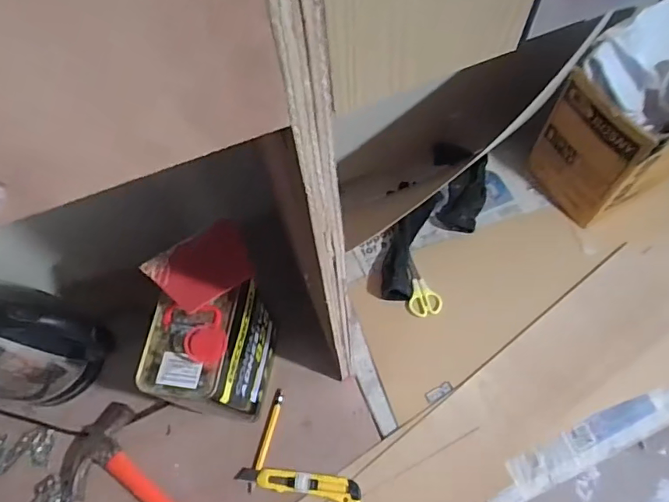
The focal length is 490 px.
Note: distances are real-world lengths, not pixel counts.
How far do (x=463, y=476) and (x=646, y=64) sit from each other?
0.632m

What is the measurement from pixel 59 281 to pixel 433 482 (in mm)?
618

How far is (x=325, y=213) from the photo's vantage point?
11.43 inches

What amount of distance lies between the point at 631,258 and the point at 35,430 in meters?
0.959

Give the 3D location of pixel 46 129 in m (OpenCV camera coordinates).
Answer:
(-0.095, -0.040, 0.172)

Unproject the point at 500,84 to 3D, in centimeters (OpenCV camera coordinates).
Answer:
(26.7, -26.7, 78.5)

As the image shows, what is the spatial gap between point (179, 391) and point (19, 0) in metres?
0.448

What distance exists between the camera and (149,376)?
0.526 m

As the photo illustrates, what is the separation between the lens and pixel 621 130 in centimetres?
64.5

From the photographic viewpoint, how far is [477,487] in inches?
25.73

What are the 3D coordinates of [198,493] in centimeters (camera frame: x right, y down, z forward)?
(-18.6, 33.4, 68.0)

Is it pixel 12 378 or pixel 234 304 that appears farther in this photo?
pixel 12 378

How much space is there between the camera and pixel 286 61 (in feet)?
0.613

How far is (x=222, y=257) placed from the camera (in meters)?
0.535

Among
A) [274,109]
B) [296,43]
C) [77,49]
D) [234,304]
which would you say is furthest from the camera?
[234,304]

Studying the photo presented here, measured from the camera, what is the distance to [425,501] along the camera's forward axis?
0.656 m

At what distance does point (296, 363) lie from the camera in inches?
29.32

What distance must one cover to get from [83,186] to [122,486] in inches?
24.53

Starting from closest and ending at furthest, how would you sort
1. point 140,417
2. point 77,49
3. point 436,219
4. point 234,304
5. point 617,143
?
1. point 77,49
2. point 234,304
3. point 617,143
4. point 140,417
5. point 436,219

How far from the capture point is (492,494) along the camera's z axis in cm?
64.8

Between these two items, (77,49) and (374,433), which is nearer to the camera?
(77,49)

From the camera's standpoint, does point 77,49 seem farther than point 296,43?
No

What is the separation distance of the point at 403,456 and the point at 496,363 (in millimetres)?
191
